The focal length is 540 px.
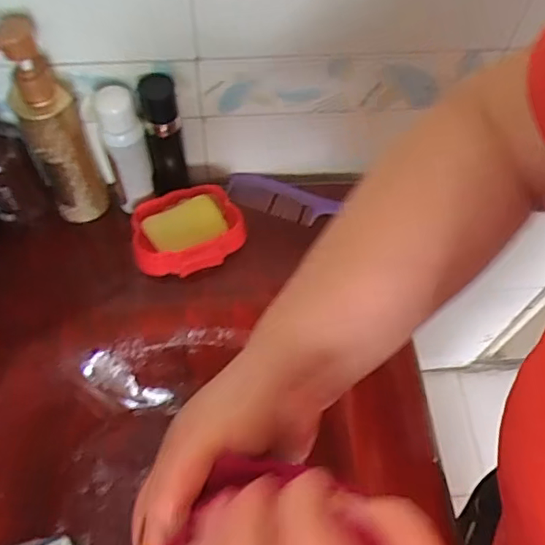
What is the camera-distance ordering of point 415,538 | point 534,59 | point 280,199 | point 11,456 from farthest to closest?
point 280,199, point 11,456, point 534,59, point 415,538

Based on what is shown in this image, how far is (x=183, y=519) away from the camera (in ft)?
0.83

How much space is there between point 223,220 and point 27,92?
225mm

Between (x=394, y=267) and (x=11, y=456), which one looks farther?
(x=11, y=456)

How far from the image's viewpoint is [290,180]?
0.66m

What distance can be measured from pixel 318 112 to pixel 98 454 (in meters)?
0.42

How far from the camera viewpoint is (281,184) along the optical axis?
0.65 meters

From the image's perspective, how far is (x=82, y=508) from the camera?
0.52 meters

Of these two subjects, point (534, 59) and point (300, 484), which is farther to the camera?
point (534, 59)

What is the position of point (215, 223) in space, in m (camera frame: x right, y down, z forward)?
(-0.063, -0.055, 0.593)

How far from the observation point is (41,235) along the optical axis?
579mm

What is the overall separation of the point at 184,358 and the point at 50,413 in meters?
0.14

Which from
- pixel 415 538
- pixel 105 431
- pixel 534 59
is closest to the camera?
pixel 415 538

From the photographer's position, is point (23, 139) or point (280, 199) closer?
point (23, 139)

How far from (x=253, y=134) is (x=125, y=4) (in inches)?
7.14

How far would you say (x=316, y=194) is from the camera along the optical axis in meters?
0.64

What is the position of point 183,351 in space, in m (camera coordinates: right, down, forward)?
(-0.095, 0.084, 0.569)

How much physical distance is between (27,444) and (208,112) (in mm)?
371

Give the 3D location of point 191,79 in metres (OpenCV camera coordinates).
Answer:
(-0.079, -0.186, 0.517)

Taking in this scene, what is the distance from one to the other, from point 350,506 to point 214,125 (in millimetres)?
437

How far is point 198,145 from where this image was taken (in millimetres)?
595

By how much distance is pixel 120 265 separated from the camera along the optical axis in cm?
61.9

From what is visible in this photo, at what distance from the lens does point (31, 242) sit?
570mm
